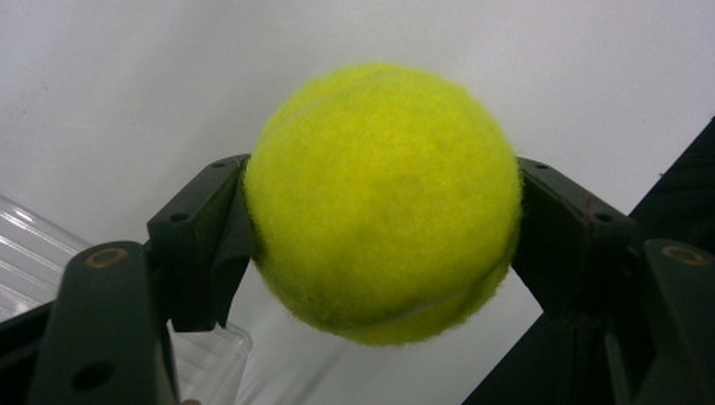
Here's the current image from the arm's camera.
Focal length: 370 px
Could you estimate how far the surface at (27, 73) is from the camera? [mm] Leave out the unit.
149
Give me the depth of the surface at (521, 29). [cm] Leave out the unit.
16.7
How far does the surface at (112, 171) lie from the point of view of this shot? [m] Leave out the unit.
0.160
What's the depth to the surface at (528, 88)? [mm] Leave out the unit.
172
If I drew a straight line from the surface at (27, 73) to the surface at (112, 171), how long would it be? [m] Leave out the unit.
0.049
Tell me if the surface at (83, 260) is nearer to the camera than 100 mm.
yes
